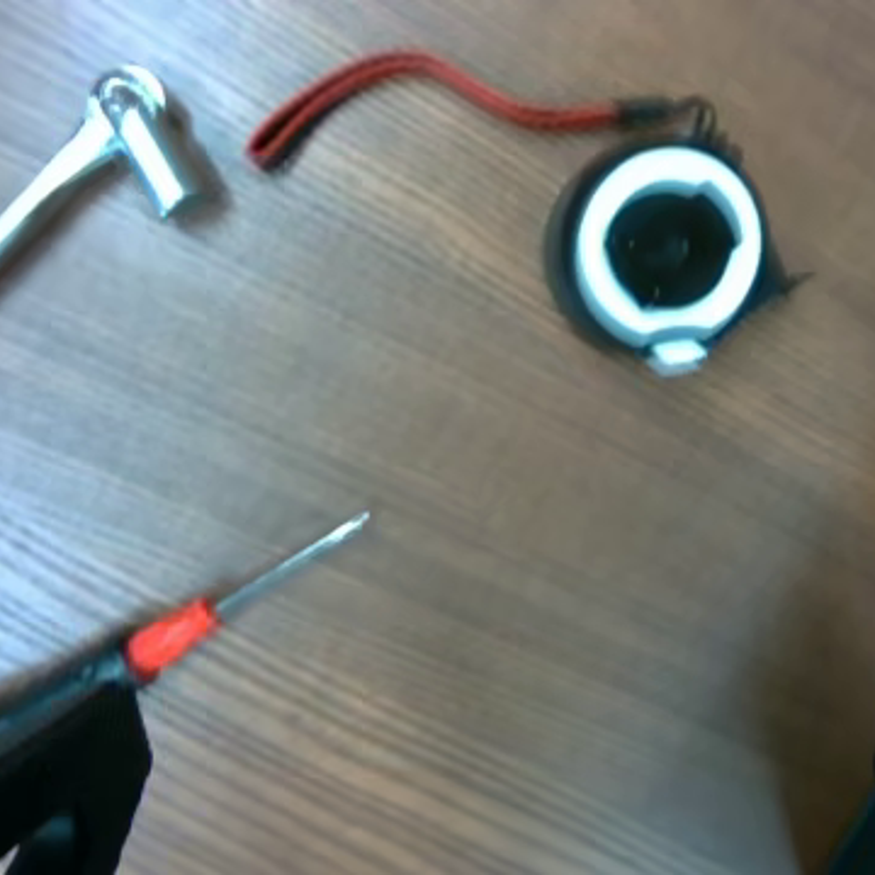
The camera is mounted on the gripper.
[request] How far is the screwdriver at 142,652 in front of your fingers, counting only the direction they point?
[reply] 9.3 cm along the approach axis.
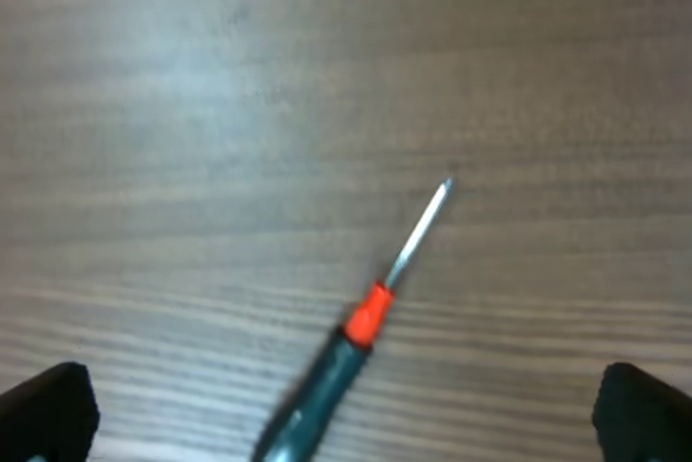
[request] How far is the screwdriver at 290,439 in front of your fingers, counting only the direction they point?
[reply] 7.7 cm along the approach axis.
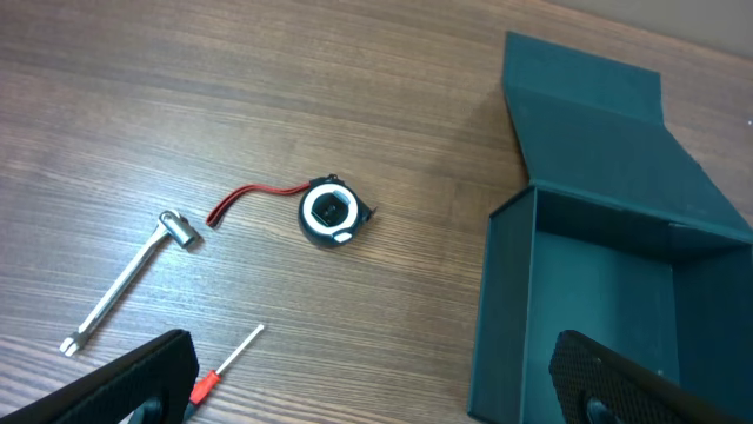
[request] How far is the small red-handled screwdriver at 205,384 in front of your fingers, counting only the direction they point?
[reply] 12.9 cm along the approach axis.
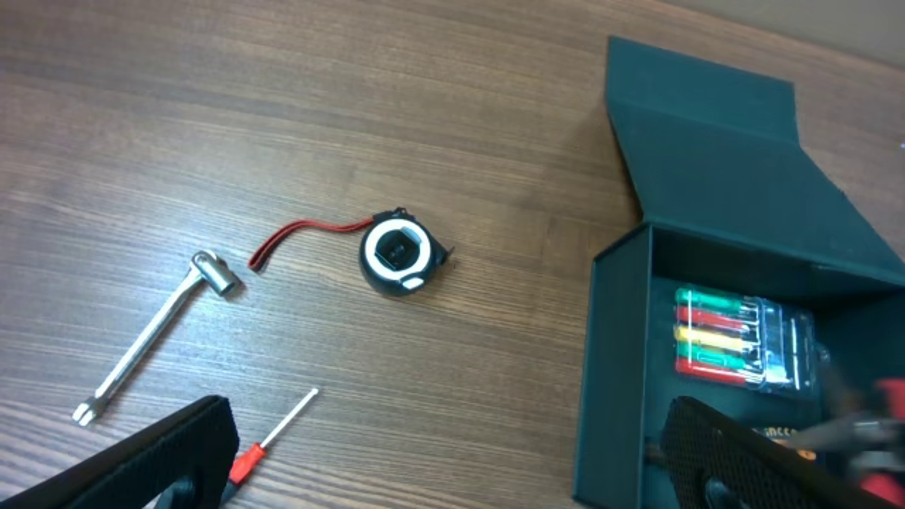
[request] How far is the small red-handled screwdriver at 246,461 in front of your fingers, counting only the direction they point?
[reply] 12.8 cm along the approach axis.
